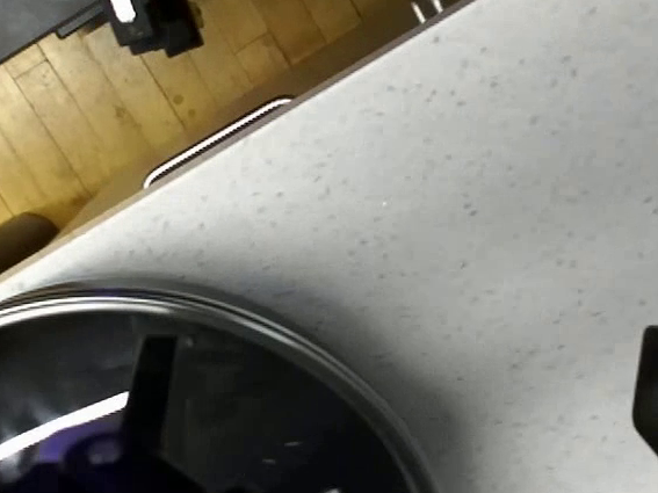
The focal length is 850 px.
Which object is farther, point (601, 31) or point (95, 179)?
point (95, 179)

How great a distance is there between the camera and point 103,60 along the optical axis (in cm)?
126.3

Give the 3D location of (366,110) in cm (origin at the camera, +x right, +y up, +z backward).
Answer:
(1.5, 5.8, -37.0)

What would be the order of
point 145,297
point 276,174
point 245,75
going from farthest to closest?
point 245,75 → point 276,174 → point 145,297

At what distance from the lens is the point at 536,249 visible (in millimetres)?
389

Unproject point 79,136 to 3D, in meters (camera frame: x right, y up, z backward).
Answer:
(-0.386, 0.171, -1.292)

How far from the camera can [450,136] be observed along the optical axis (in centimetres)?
37.5

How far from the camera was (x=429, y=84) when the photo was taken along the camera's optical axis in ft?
1.21

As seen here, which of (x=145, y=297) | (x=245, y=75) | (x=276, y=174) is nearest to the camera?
(x=145, y=297)

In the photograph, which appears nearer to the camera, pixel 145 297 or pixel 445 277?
pixel 145 297

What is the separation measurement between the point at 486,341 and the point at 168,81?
0.97m

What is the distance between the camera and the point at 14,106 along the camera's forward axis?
1.28 m

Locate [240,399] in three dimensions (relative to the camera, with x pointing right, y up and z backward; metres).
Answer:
(-0.040, -0.069, -0.377)

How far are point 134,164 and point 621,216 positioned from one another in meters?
1.02

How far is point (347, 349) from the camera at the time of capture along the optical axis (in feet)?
1.30

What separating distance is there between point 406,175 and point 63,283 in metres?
0.16

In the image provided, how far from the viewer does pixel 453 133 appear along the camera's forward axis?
37.4cm

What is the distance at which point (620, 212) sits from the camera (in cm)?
38.7

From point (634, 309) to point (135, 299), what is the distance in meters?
0.23

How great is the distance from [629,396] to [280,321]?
0.18 m

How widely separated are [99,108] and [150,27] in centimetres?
96.1

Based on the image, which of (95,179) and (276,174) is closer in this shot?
(276,174)

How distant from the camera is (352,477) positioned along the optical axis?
1.240ft
